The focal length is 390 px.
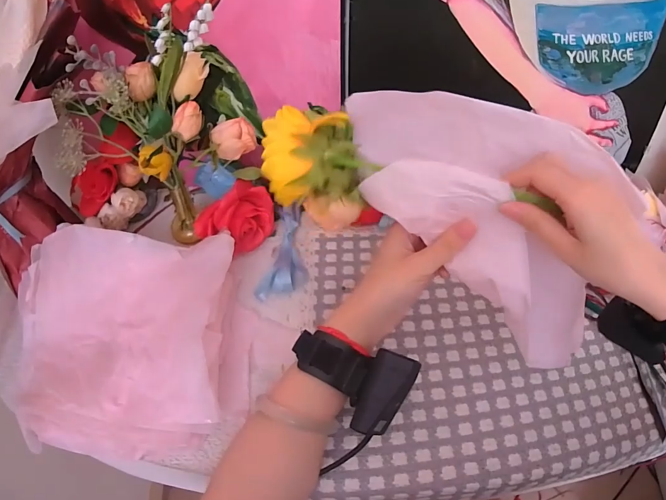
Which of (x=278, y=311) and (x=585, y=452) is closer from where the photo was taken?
(x=585, y=452)

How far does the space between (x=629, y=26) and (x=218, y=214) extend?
55.1 centimetres

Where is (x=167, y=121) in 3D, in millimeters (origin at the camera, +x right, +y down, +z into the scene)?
(-152, -111, 310)

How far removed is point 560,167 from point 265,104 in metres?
0.354

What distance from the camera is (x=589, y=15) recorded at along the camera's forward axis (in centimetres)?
31.2

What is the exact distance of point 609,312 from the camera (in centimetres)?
24.2

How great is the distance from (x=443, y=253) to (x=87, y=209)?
42.9 centimetres

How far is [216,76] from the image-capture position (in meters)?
0.429

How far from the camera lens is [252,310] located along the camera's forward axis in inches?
16.30

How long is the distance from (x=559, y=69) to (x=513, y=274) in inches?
11.87

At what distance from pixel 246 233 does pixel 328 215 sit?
0.172 m

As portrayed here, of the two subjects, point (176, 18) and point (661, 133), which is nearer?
point (176, 18)

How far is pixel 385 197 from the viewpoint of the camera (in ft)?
0.926

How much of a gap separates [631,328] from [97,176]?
1.824 ft

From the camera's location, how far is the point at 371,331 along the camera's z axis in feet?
1.007

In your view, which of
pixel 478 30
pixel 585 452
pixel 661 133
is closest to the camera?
pixel 585 452

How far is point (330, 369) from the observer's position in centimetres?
28.4

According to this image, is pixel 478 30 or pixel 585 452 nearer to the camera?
pixel 585 452

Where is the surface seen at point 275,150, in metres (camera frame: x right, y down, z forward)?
(-0.044, -0.073, 0.277)

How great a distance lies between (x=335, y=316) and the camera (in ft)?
1.011

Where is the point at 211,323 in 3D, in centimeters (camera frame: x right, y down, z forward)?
(-11.1, 6.6, 33.5)

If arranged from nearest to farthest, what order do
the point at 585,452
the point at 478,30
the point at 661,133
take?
the point at 585,452 < the point at 478,30 < the point at 661,133

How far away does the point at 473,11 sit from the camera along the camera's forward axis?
0.339 meters
